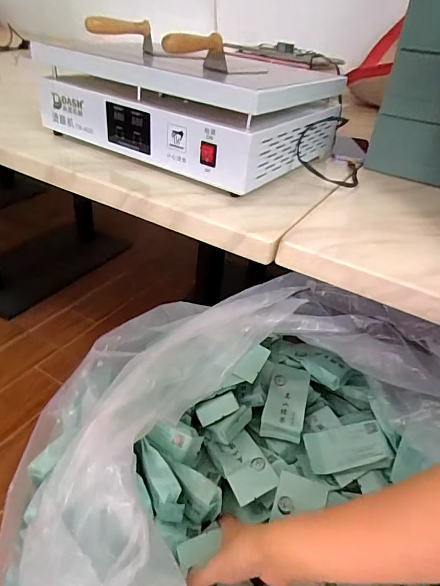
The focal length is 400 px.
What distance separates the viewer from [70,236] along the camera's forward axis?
5.110 ft

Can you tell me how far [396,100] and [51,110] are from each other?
561 mm

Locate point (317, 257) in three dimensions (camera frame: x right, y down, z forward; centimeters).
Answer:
(10.9, -4.0, 45.1)

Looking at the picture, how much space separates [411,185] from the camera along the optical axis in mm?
670

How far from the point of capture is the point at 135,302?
141.9cm

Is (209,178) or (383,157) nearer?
(209,178)

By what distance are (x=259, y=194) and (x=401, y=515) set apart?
0.418 meters

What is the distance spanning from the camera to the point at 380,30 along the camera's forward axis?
4.879ft

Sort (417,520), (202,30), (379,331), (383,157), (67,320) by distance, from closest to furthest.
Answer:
(417,520) → (379,331) → (383,157) → (67,320) → (202,30)

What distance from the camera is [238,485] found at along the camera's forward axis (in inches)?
18.73

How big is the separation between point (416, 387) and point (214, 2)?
5.792 ft

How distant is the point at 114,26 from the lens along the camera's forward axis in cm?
60.2

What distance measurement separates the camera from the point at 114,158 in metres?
0.639

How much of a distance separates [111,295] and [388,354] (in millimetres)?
1154

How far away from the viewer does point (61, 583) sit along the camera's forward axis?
0.924 ft

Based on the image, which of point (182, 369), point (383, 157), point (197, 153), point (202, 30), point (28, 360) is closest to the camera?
point (182, 369)

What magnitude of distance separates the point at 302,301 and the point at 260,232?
9.7 cm

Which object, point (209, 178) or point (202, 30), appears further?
point (202, 30)

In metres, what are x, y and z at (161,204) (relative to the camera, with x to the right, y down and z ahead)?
(-0.076, -0.115, 0.522)

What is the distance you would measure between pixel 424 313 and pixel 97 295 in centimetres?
122.0

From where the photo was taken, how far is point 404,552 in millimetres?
289

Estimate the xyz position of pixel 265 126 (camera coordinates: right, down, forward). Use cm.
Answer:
(5.8, -21.5, 52.3)

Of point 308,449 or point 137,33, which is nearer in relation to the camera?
point 308,449
